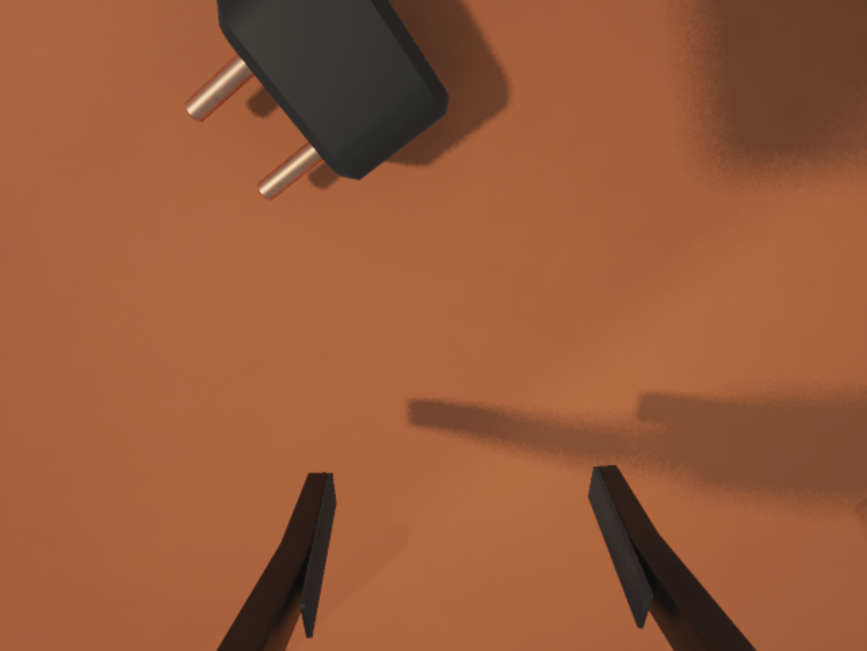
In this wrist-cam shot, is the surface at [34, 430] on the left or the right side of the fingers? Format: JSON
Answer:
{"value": "left"}
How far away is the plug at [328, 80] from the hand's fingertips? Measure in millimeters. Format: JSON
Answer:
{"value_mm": 90}
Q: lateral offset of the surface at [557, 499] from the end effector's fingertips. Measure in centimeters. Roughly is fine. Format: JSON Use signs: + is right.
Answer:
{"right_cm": 4}
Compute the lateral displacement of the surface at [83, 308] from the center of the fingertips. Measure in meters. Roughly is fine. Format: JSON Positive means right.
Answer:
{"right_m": -0.10}
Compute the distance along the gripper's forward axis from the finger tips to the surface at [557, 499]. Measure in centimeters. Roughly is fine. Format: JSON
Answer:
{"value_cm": 4}
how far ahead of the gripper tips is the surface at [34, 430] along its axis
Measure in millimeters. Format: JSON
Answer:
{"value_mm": 32}
